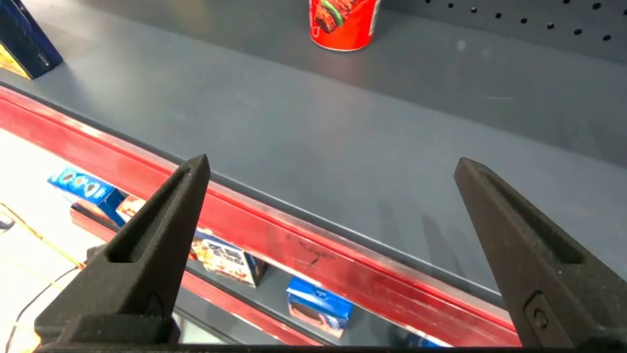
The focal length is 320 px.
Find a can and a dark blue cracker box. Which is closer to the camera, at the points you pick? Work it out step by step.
Can: pixel (343, 19), depth ≈ 27.0 cm
Dark blue cracker box: pixel (323, 309), depth ≈ 40.9 cm
Compare the depths: 27.0 < 40.9
Closer to the camera: can
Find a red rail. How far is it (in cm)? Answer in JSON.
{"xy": [386, 287], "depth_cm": 17.9}
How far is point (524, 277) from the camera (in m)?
0.08
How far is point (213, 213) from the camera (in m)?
0.21
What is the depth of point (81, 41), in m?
0.29
